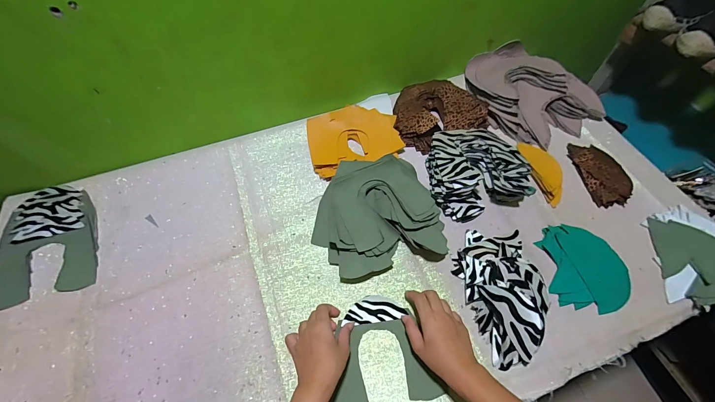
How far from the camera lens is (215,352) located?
47.0 cm

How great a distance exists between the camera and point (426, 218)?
54.1 centimetres

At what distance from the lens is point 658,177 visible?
58.2cm

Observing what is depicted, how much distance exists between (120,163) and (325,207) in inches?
17.35

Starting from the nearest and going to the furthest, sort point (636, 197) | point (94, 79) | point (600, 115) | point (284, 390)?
point (284, 390)
point (94, 79)
point (636, 197)
point (600, 115)

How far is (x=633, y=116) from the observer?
84.5cm

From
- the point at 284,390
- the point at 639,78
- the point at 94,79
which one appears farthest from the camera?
the point at 639,78

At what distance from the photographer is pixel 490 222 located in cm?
56.8

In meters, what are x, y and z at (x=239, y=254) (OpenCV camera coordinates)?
(-0.202, 0.092, 0.543)

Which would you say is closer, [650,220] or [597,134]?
[650,220]

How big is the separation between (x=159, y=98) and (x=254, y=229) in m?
0.287

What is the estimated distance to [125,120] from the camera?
0.578 m

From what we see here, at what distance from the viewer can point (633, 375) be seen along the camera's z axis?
1.055 m

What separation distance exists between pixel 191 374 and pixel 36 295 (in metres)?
0.297

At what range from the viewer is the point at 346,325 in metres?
0.478

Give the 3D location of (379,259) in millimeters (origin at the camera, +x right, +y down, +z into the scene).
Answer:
(36, 95, 516)

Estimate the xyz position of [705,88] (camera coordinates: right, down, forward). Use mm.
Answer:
(901, -290, 821)

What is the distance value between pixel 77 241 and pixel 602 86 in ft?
4.127

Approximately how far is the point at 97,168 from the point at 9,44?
0.251 m

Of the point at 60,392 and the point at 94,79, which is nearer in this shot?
the point at 60,392

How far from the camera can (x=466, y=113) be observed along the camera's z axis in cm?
66.9

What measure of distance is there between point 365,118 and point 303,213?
0.799 feet

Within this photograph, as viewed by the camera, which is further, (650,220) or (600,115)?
(600,115)
